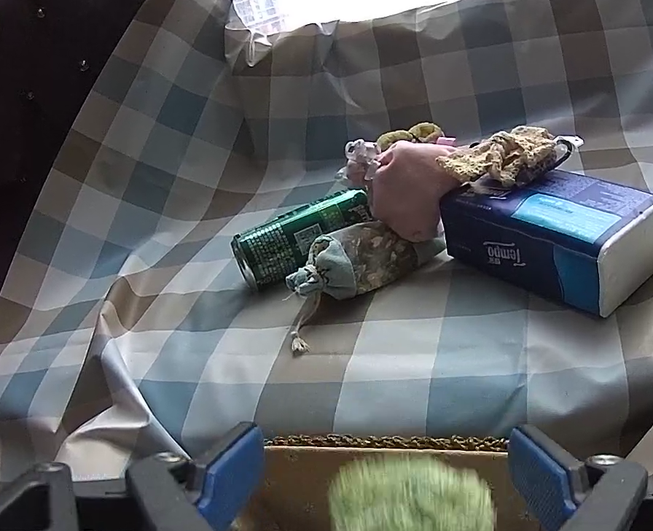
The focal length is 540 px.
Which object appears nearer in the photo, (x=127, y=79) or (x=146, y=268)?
(x=146, y=268)

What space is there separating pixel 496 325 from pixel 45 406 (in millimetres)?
417

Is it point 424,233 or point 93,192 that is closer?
point 424,233

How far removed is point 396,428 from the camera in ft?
1.099

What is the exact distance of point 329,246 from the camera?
44.7 cm

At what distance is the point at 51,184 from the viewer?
700 millimetres

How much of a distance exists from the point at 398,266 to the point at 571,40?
43.5cm

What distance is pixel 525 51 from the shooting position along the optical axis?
0.654 metres

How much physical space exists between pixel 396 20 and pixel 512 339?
1.786 ft

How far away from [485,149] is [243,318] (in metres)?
0.256

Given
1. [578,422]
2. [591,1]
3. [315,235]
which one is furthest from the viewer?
[591,1]

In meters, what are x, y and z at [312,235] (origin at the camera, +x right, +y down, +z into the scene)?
(-0.013, -0.027, 0.505)

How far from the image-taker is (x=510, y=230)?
38.0cm

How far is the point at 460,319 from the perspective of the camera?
0.391 meters

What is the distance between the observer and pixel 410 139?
0.640 meters

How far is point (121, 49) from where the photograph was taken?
0.733 meters

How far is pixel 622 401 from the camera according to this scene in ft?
0.926

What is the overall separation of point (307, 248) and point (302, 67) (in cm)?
37.7

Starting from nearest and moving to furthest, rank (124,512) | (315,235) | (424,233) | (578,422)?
1. (124,512)
2. (578,422)
3. (424,233)
4. (315,235)

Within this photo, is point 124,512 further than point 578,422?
No

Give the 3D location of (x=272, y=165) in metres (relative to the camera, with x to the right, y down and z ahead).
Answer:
(-0.081, -0.149, 0.804)

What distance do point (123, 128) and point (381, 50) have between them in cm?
38.8

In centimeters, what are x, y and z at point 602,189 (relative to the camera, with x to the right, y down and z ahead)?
(20.7, -6.1, 37.3)
